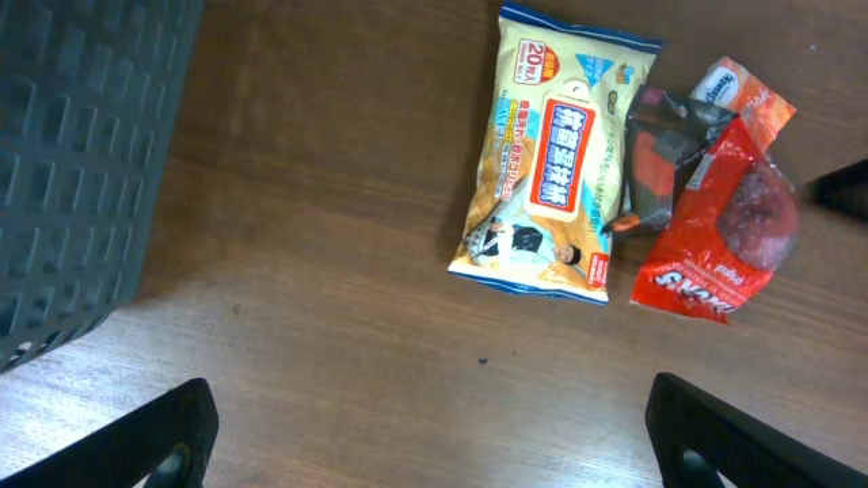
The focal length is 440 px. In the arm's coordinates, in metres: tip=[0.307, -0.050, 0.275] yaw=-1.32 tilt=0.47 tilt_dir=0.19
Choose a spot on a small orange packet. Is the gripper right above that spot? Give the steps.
Small orange packet: pixel (730, 88)
Going straight down, the gripper lands at: (424, 287)
Gap right in the image: about 0.248 m
Gap up in the image: about 0.167 m
Image right, in the arm's axes = (cos(yaw), sin(yaw)) = (cos(-1.32), sin(-1.32)) = (0.248, -0.969)
Image up, in the arm's axes = (-sin(yaw), cos(yaw)) = (0.969, 0.248)
Move = gap right * image right + gap up * image up = 0.248 * (0.248, -0.969) + 0.167 * (0.969, 0.248) = (0.223, -0.199) m
Target = tip + move = (0.307, -0.050) + (0.223, -0.199) = (0.530, -0.249) m
Length of the move = sqrt(0.223^2 + (-0.199)^2) = 0.299 m
Lined up (within 0.02 m)? 0.299 >= 0.02, so no
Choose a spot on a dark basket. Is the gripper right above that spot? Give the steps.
Dark basket: pixel (95, 53)
Going straight down, the gripper lands at: (424, 287)
Gap right in the image: about -0.191 m
Gap up in the image: about 0.144 m
Image right, in the arm's axes = (cos(yaw), sin(yaw)) = (cos(-1.32), sin(-1.32)) = (0.248, -0.969)
Image up, in the arm's axes = (-sin(yaw), cos(yaw)) = (0.969, 0.248)
Move = gap right * image right + gap up * image up = -0.191 * (0.248, -0.969) + 0.144 * (0.969, 0.248) = (0.092, 0.221) m
Target = tip + move = (0.307, -0.050) + (0.092, 0.221) = (0.399, 0.171) m
Length of the move = sqrt(0.092^2 + 0.221^2) = 0.239 m
Lined up (within 0.02 m)? 0.239 >= 0.02, so no
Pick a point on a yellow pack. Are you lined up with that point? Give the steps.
Yellow pack: pixel (535, 250)
Going straight down, the gripper lands at: (424, 287)
Gap right in the image: about 0.088 m
Gap up in the image: about 0.033 m
Image right, in the arm's axes = (cos(yaw), sin(yaw)) = (cos(-1.32), sin(-1.32)) = (0.248, -0.969)
Image up, in the arm's axes = (-sin(yaw), cos(yaw)) = (0.969, 0.248)
Move = gap right * image right + gap up * image up = 0.088 * (0.248, -0.969) + 0.033 * (0.969, 0.248) = (0.054, -0.077) m
Target = tip + move = (0.307, -0.050) + (0.054, -0.077) = (0.361, -0.127) m
Length of the move = sqrt(0.054^2 + (-0.077)^2) = 0.094 m
Lined up (within 0.02 m)? 0.094 >= 0.02, so no
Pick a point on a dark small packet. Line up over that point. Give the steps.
Dark small packet: pixel (676, 124)
Going straight down, the gripper lands at: (424, 287)
Gap right in the image: about 0.205 m
Gap up in the image: about 0.138 m
Image right, in the arm's axes = (cos(yaw), sin(yaw)) = (cos(-1.32), sin(-1.32)) = (0.248, -0.969)
Image up, in the arm's axes = (-sin(yaw), cos(yaw)) = (0.969, 0.248)
Move = gap right * image right + gap up * image up = 0.205 * (0.248, -0.969) + 0.138 * (0.969, 0.248) = (0.185, -0.164) m
Target = tip + move = (0.307, -0.050) + (0.185, -0.164) = (0.492, -0.214) m
Length of the move = sqrt(0.185^2 + (-0.164)^2) = 0.247 m
Lined up already (within 0.02 m)? 0.247 >= 0.02, so no
